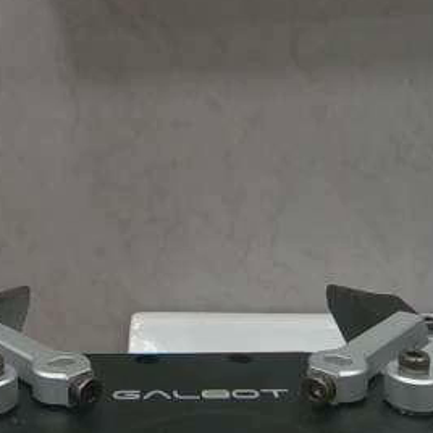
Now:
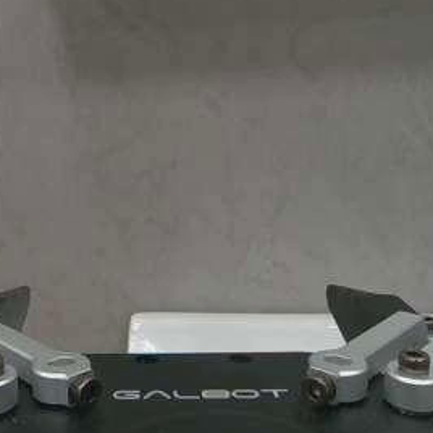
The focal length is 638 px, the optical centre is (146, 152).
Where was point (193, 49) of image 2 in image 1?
[193, 49]
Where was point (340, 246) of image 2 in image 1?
[340, 246]
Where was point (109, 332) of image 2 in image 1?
[109, 331]
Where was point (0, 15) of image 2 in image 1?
[1, 15]
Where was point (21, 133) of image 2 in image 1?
[22, 133]
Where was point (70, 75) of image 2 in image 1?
[70, 74]
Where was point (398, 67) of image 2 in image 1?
[398, 66]
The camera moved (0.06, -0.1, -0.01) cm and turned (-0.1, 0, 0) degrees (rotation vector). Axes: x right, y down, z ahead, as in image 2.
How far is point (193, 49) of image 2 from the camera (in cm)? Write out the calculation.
In image 1: (193, 49)
Lens distortion: small
Corrected for the turn = (193, 49) rotated by (0.1, 0, 0) degrees = (193, 48)
Disparity in y = 48 - 49 = -1 px, too small to triangulate
Depth by eye: about 60.7 cm
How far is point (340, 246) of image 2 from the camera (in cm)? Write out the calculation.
In image 1: (340, 246)
Lens distortion: small
Corrected for the turn = (340, 246) rotated by (0.1, 0, 0) degrees = (340, 245)
Disparity in y = 245 - 246 = -1 px, too small to triangulate
Depth by eye: about 62.8 cm
